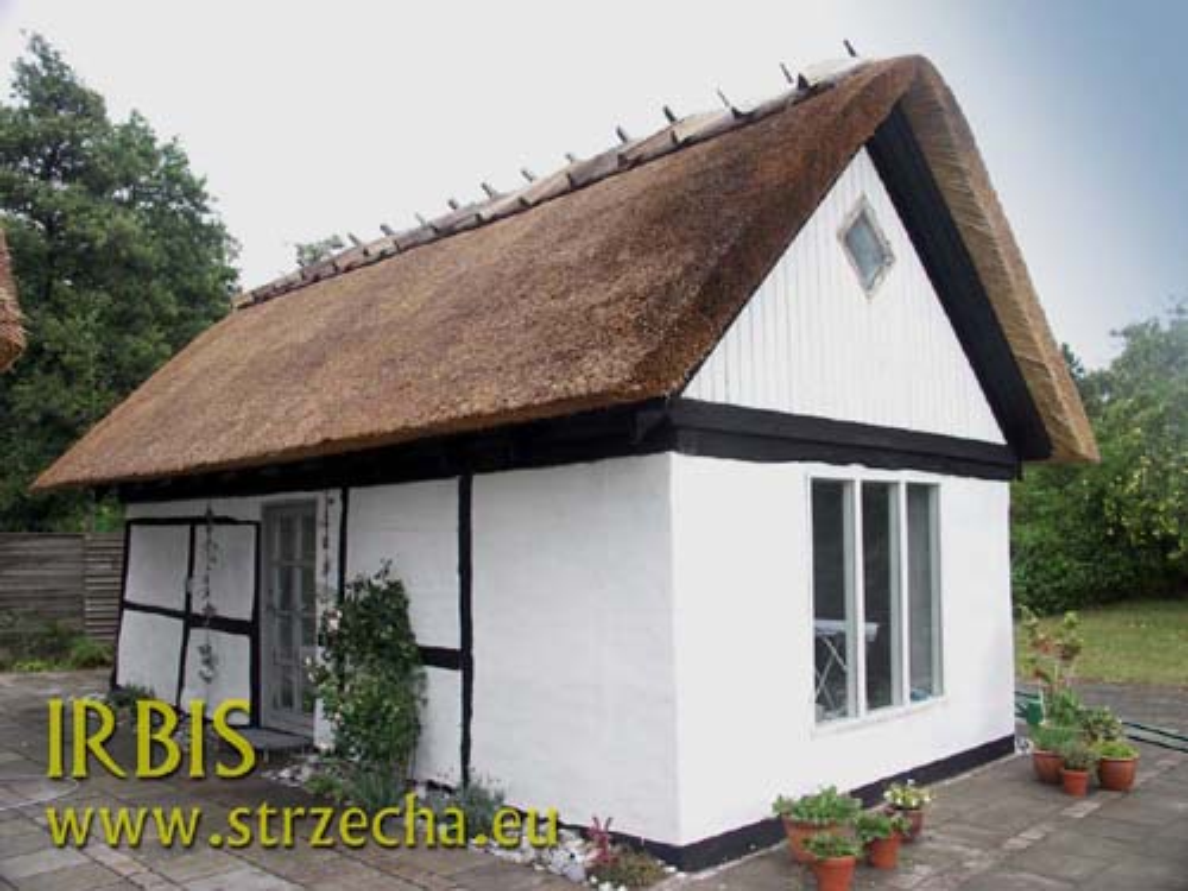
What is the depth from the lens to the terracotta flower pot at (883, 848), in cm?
476.6
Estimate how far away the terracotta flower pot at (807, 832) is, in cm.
468.0
